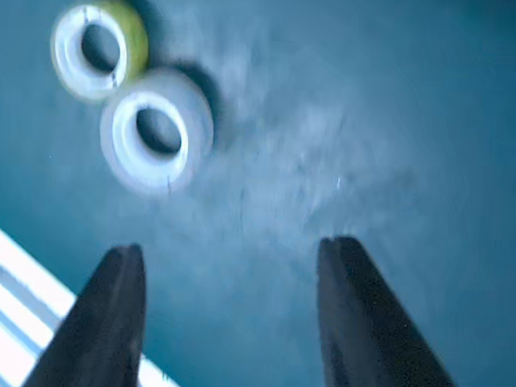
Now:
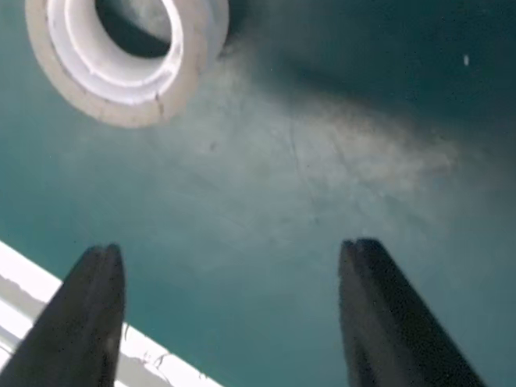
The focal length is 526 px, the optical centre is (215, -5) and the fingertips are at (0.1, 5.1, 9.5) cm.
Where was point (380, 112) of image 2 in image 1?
[291, 208]
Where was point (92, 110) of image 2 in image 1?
[128, 185]
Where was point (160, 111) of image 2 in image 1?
[168, 191]
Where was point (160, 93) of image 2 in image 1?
[170, 180]
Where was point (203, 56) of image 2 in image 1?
[196, 161]
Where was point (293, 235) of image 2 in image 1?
[234, 279]
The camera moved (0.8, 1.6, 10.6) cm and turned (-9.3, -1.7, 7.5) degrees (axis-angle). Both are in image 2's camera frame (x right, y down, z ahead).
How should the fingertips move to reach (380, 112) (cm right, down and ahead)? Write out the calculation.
In image 1: (291, 208)
Lens distortion: small
With the camera's turn undone = (291, 208) rotated by (9.3, 1.7, -7.5) degrees = (324, 103)
Parallax in x = 324 - 380 = -56 px
Pixels from centre = 324 - 215 = 109 px
Depth = (focal length × move right - pixels from centre × move ahead) / parallax = (526 × 0.8 - 109 × 10.6) / (-56) = (420.8 - 1155.4) / (-56) = -734.6 / (-56) = 13.1 cm
Right of the camera = (x - centre x) × depth / focal length = (380 - 215) × 13.1 / 526 = 4.1 cm
Down from the camera = (y - centre y) × depth / focal length = (112 - (-5)) × 13.1 / 526 = 2.9 cm
From the fingertips = (right, down, depth) - fingertips = (4.1, 2.9, 13.1) - (0.1, 5.1, 9.5) = (4.0, -2.2, 3.6) cm
Would the fingertips close on that exact spot? no
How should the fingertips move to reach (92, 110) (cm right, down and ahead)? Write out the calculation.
In image 1: (128, 185)
Lens distortion: small
With the camera's turn undone = (128, 185) rotated by (9.3, 1.7, -7.5) degrees = (166, 101)
Parallax in x = 166 - 92 = 74 px
Pixels from centre = 166 - 215 = -49 px
Depth = (focal length × move right - pixels from centre × move ahead) / parallax = (526 × 0.8 - (-49) × 10.6) / 74 = (420.8 - (-519.4)) / 74 = 940.2 / 74 = 12.7 cm
Right of the camera ≈ -3.0 cm
Down from the camera ≈ 2.6 cm
From the fingertips = (right, down, depth) - fingertips = (-3.0, 2.6, 12.7) - (0.1, 5.1, 9.5) = (-3.1, -2.5, 3.2) cm
Would the fingertips close on that exact spot? no
